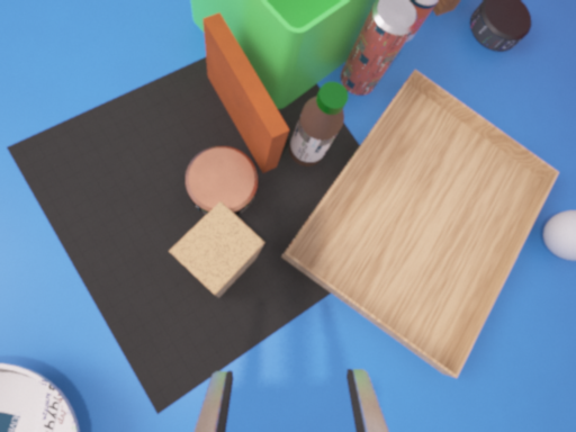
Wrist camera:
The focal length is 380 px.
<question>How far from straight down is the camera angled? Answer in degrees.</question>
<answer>16</answer>
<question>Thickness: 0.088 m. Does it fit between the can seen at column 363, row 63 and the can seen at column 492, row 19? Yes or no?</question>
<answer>yes</answer>
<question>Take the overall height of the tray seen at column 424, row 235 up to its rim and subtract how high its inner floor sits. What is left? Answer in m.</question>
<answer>0.027</answer>
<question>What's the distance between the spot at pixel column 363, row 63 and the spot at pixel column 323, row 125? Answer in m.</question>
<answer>0.133</answer>
